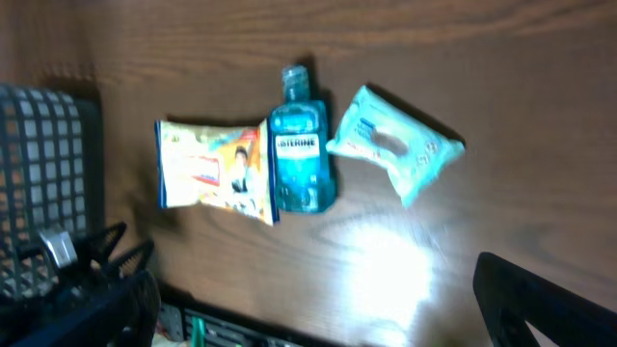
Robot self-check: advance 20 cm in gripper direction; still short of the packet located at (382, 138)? yes
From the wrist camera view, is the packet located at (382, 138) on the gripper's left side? no
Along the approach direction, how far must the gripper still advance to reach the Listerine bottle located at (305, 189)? 25.9 cm
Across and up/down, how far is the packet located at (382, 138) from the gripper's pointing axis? right: 7.9 cm / down: 3.3 cm
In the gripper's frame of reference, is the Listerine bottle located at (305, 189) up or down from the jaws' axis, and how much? down: 10.2 cm
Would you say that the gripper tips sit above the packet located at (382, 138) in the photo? no
